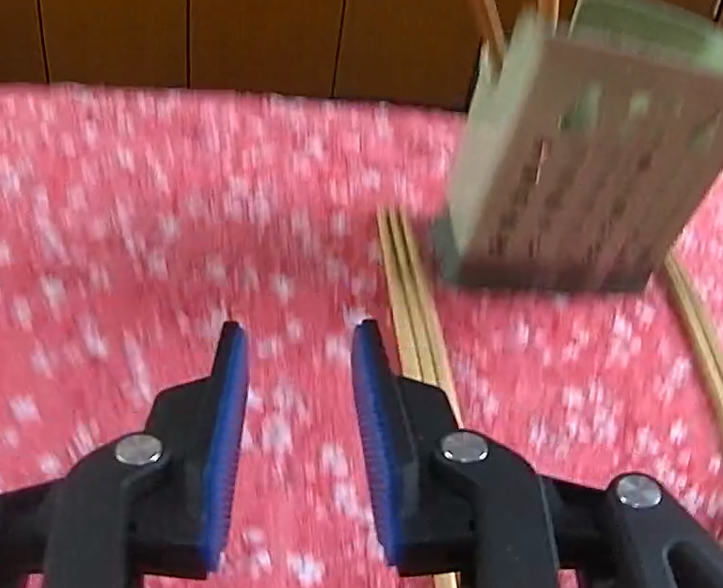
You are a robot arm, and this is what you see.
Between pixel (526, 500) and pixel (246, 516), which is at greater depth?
pixel (246, 516)
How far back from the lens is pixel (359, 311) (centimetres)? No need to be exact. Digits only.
27
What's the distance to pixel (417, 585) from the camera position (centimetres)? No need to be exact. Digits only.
19
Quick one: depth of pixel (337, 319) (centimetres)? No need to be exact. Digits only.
26
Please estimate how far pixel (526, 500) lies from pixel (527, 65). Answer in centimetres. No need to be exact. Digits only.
17
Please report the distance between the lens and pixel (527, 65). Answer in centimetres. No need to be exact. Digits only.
20
